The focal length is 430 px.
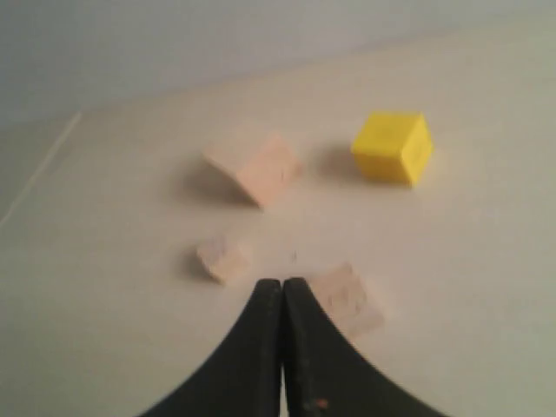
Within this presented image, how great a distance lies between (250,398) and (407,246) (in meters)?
0.404

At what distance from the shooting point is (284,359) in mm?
105

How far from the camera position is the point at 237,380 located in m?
0.071

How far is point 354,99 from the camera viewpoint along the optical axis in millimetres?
650

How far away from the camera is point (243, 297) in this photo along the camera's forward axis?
1.625 ft

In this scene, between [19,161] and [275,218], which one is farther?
[19,161]

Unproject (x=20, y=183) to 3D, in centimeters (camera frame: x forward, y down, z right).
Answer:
(98.7, -1.8, -58.5)

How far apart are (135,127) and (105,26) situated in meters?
0.209

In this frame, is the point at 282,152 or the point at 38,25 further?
the point at 38,25

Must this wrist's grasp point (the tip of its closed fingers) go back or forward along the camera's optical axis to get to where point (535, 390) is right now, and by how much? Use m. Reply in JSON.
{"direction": "forward", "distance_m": 0.199}

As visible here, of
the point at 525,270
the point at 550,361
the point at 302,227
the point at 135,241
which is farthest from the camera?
the point at 135,241

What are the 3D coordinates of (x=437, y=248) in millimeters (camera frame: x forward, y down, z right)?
(428, 56, 160)

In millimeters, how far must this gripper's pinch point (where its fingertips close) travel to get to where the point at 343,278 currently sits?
284

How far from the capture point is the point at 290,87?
2.441ft

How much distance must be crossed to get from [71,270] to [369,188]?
485 mm

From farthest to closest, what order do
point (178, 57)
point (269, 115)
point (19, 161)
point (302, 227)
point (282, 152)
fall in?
point (19, 161) → point (178, 57) → point (269, 115) → point (282, 152) → point (302, 227)

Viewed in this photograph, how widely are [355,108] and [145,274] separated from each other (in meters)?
0.386

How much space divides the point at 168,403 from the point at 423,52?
65.5cm

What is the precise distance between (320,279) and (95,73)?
28.30 inches

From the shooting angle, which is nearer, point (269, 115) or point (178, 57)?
point (269, 115)

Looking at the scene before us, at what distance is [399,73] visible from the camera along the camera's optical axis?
0.640 metres

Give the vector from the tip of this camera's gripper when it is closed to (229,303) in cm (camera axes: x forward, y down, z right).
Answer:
(37.9, 9.7, -5.6)

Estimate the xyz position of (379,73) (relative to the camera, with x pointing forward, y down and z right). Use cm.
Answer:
(66.0, -18.1, 15.7)

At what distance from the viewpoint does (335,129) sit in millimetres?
624

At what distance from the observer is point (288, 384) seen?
0.332 ft

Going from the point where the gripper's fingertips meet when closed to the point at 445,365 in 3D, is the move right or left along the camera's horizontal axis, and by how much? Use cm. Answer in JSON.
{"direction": "right", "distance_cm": 13.8}

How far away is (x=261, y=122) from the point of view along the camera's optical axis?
721 millimetres
